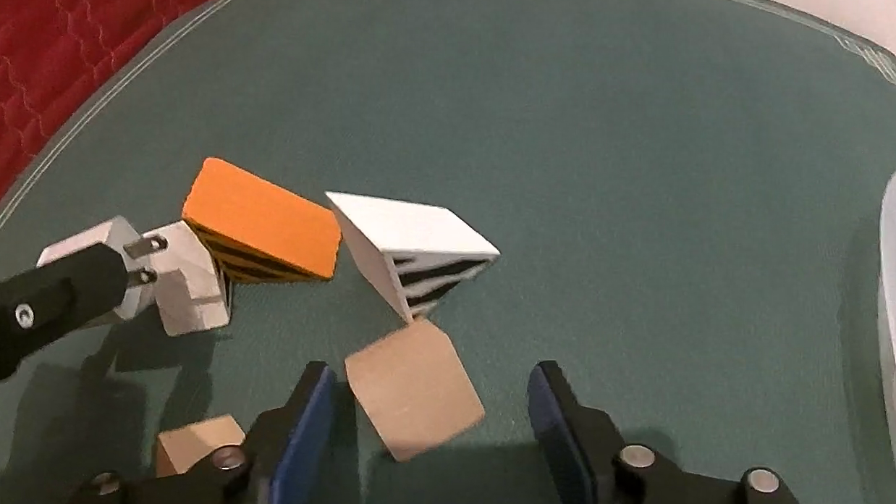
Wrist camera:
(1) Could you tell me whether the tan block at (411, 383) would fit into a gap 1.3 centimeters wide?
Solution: no
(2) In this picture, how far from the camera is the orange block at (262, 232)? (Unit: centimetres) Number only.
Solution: 14.5
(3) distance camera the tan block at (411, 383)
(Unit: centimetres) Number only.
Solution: 11.3
